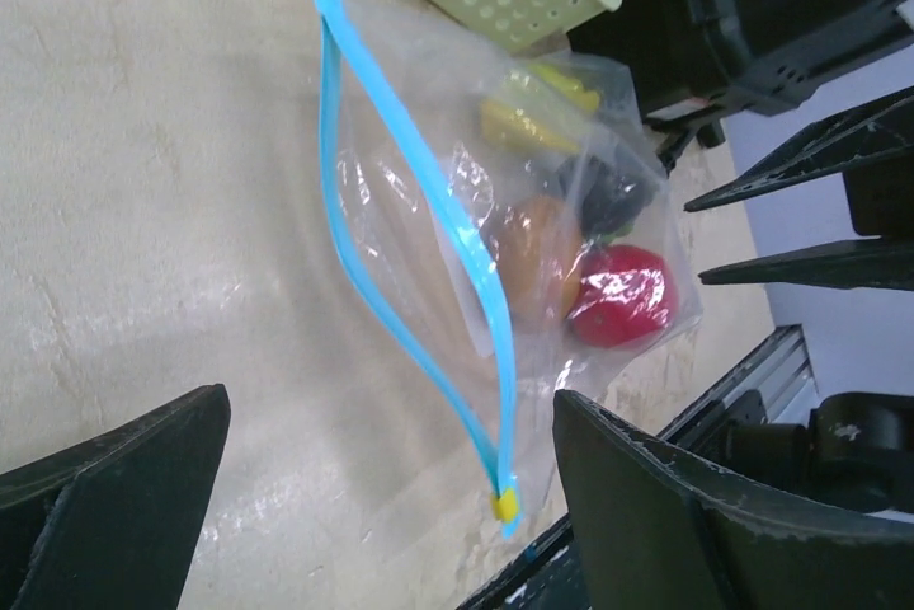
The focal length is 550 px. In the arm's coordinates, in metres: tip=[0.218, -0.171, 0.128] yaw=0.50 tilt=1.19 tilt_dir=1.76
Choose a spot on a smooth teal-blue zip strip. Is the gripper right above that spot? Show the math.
Smooth teal-blue zip strip: pixel (339, 32)
Spot straight below the gripper: (233, 414)
Offset right in the picture ≈ 0.006 m
Offset up in the picture ≈ 0.152 m
Picture right, in the arm's axes = (cos(yaw), sin(yaw)) = (cos(0.50), sin(0.50)) = (0.878, 0.479)
Picture up, in the arm's axes = (-sin(yaw), cos(yaw)) = (-0.479, 0.878)
Move = offset right × picture right + offset up × picture up = 0.006 × (0.878, 0.479) + 0.152 × (-0.479, 0.878) = (-0.068, 0.136) m
Target = tip + move = (0.218, -0.171) + (-0.068, 0.136) = (0.150, -0.035) m
Length of the move = √((-0.068)² + 0.136²) = 0.152 m
Lined up (within 0.02 m)? 0.152 ≥ 0.02, so no
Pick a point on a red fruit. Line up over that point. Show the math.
Red fruit: pixel (623, 311)
Spot straight below the gripper: (233, 414)
Offset right in the picture ≈ 0.223 m
Offset up in the picture ≈ 0.068 m
Picture right, in the arm's axes = (cos(yaw), sin(yaw)) = (cos(0.50), sin(0.50)) = (0.878, 0.479)
Picture up, in the arm's axes = (-sin(yaw), cos(yaw)) = (-0.479, 0.878)
Move = offset right × picture right + offset up × picture up = 0.223 × (0.878, 0.479) + 0.068 × (-0.479, 0.878) = (0.163, 0.167) m
Target = tip + move = (0.218, -0.171) + (0.163, 0.167) = (0.381, -0.004) m
Length of the move = √(0.163² + 0.167²) = 0.233 m
Lined up to begin with (within 0.02 m)? 0.233 ≥ 0.02, so no
